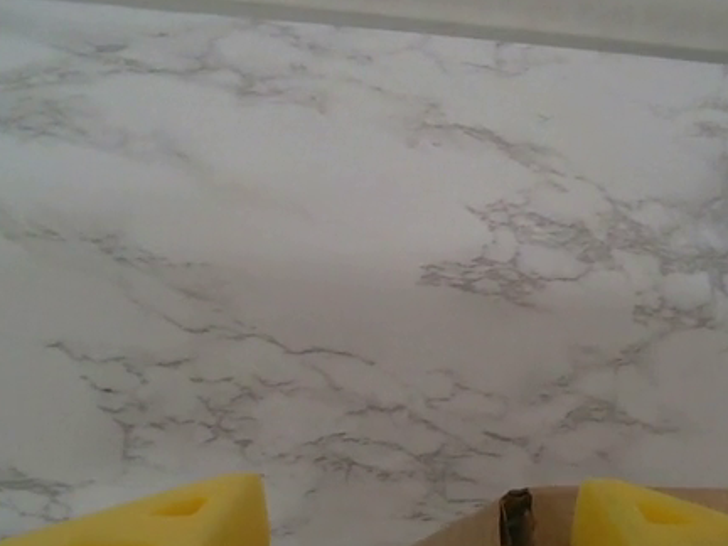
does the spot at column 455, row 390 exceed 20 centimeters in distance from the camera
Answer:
Yes.
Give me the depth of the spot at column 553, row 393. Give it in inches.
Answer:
The spot at column 553, row 393 sits about 11.5 inches away.
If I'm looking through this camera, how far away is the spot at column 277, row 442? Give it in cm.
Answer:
It's about 25.0 centimeters away.
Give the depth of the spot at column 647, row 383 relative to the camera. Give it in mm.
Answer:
311 millimeters, roughly.
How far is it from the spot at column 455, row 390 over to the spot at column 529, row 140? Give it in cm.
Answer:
About 17.0 centimeters.
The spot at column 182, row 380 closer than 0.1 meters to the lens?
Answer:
No.
